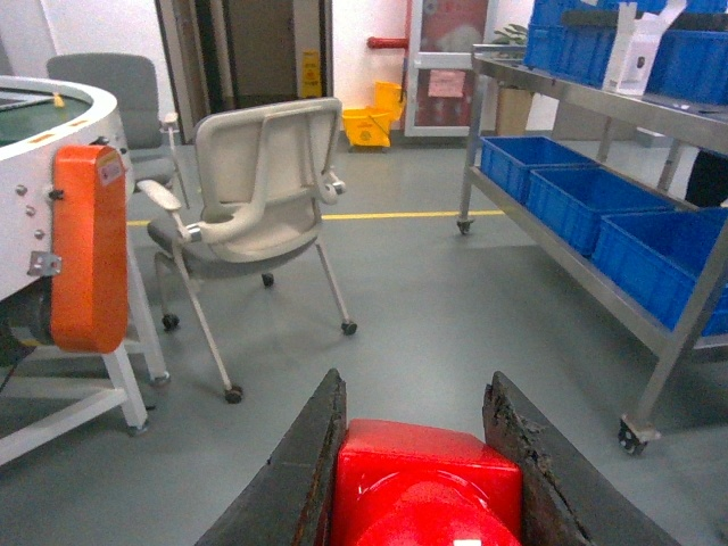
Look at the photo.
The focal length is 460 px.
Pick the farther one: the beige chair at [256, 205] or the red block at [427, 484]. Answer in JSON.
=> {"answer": "beige chair"}
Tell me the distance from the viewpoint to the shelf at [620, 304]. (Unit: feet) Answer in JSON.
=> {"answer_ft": 4.3}
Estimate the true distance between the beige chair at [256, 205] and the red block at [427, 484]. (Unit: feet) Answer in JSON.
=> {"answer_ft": 3.9}
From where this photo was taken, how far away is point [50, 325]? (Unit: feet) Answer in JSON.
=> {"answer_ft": 3.1}
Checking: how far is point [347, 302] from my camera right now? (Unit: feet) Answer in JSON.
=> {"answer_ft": 6.5}
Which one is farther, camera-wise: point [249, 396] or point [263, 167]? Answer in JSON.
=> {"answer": "point [249, 396]"}
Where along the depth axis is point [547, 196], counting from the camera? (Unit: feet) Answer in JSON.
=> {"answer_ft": 5.6}
